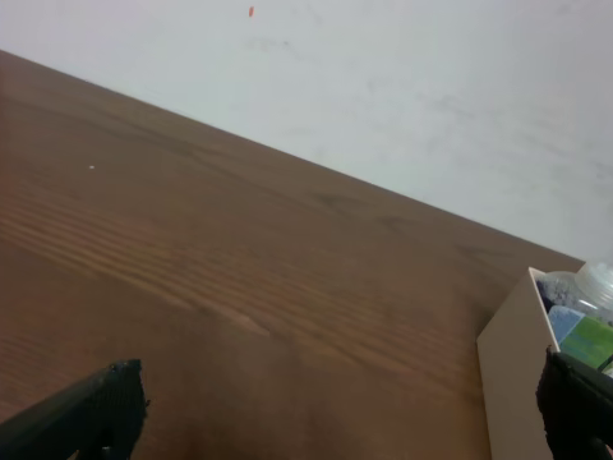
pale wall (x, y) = <434, 88>
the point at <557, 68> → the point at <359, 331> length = 41.8 cm.
